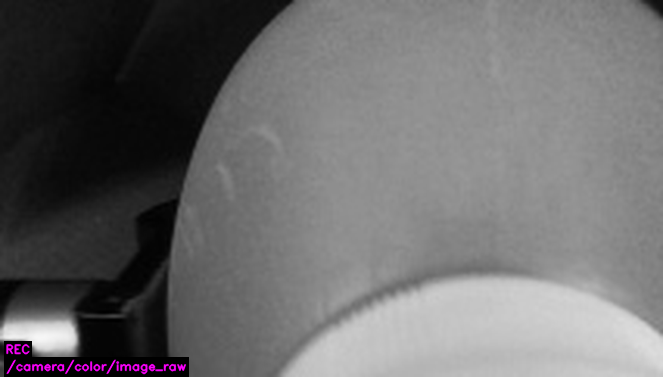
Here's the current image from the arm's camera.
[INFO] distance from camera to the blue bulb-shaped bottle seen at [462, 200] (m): 0.077
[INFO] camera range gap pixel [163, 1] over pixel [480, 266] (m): 0.129
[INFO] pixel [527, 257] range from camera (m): 0.076
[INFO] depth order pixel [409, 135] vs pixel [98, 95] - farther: pixel [98, 95]
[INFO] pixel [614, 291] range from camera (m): 0.078
